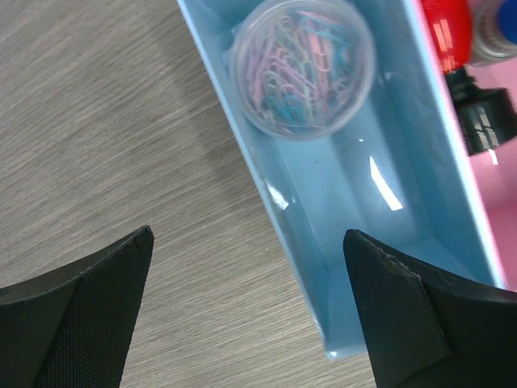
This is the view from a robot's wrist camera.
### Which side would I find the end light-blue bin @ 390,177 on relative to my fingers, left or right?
right

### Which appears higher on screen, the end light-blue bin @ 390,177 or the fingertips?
the end light-blue bin @ 390,177

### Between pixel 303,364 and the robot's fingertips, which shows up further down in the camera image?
pixel 303,364

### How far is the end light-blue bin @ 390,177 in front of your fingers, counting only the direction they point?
0.045 m

